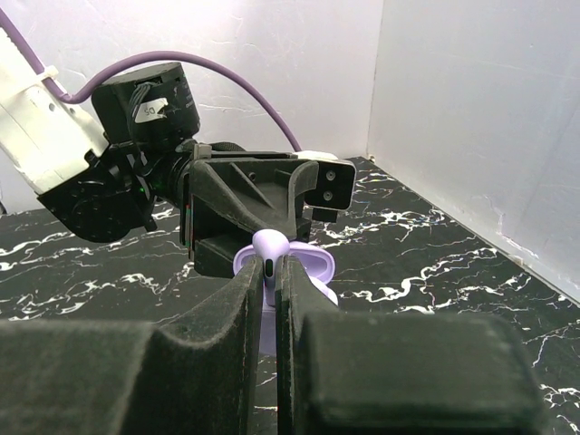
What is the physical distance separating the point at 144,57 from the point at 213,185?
0.452ft

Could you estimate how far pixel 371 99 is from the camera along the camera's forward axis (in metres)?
0.784

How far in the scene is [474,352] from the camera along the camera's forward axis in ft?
0.105

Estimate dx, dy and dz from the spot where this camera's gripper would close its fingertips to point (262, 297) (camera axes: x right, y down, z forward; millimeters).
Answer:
(-4, 15, -2)

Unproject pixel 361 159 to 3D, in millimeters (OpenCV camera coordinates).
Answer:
(158, -137, 799)

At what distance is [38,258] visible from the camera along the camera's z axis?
19.50 inches

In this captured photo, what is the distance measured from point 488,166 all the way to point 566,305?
22.6 centimetres

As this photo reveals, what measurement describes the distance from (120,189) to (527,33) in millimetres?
529

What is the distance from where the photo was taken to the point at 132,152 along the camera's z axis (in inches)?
11.23

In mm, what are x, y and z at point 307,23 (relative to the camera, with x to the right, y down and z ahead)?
(32, -367, 657)

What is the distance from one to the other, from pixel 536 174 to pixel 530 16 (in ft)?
0.668

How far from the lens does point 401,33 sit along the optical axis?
667 millimetres

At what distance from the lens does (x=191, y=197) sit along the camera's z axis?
21.9cm

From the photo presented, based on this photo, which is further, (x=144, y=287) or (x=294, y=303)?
(x=144, y=287)

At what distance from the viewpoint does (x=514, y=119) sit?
499mm

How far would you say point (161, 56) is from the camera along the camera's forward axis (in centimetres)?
27.0

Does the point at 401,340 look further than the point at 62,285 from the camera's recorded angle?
No

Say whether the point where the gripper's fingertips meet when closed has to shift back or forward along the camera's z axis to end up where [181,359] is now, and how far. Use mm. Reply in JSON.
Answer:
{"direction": "back", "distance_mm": 106}

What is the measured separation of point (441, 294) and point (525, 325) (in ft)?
0.302

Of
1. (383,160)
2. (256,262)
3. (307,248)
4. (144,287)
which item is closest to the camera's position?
(256,262)

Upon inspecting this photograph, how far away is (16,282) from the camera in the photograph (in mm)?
454

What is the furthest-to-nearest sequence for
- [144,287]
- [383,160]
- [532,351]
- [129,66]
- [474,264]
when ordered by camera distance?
[383,160] > [474,264] > [144,287] > [532,351] > [129,66]

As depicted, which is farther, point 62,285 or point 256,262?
point 62,285

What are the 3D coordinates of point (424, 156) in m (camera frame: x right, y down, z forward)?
(0.252, -0.122, 0.670)

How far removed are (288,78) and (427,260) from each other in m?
0.434

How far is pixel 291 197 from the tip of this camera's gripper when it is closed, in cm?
7.3

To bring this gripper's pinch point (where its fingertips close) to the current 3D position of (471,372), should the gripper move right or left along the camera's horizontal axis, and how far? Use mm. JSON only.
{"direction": "right", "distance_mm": 24}
